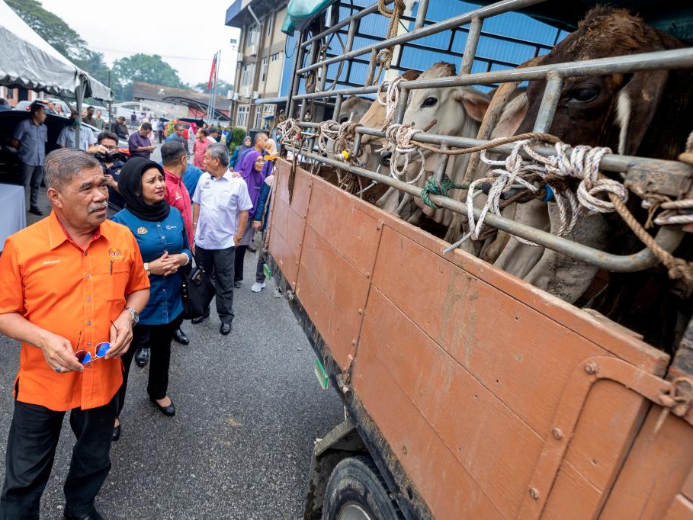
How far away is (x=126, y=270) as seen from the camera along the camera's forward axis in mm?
2032

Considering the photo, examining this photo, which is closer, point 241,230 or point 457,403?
point 457,403

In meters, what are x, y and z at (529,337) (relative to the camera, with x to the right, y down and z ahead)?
(0.44, 0.18, 0.99)

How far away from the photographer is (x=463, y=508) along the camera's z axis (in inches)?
45.4

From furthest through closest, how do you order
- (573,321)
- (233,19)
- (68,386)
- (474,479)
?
1. (233,19)
2. (68,386)
3. (474,479)
4. (573,321)

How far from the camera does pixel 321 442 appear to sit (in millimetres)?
2167

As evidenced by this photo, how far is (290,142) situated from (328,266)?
76.1 inches

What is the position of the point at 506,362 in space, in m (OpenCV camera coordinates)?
(0.41, 0.26, 1.06)

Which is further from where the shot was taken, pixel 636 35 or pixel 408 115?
pixel 408 115

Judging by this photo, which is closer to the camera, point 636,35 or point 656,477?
point 656,477

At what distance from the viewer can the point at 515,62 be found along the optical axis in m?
4.21

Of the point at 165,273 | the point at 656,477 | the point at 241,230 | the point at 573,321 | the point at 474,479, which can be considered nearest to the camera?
the point at 656,477

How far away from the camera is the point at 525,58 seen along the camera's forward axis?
14.0 ft

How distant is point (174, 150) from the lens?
357cm

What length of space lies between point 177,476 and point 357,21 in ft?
10.4

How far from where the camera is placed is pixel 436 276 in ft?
4.53

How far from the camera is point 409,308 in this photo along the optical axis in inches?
60.2

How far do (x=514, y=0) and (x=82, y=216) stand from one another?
6.10ft

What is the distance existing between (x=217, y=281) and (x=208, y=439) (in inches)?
72.5

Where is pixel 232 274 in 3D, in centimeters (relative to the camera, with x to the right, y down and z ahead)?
(-122, 15, 445)

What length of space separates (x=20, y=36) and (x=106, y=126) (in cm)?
1824

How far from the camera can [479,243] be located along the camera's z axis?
6.82 feet

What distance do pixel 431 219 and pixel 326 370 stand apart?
1.55 m
